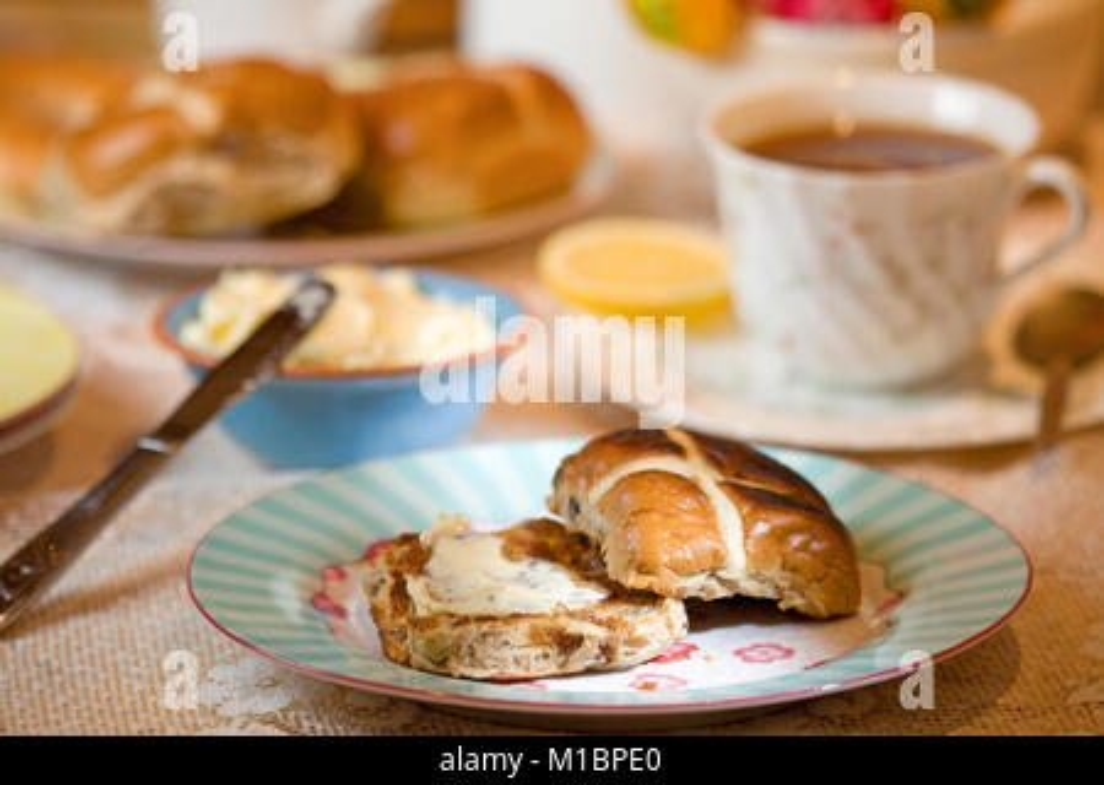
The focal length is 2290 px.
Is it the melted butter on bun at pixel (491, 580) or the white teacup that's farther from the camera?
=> The white teacup.
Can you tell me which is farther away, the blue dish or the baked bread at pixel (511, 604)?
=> The blue dish.
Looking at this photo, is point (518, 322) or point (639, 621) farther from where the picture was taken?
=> Point (518, 322).
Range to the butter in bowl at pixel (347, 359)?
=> Around 24.7 in.
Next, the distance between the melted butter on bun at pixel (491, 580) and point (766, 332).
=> Around 8.0 in.
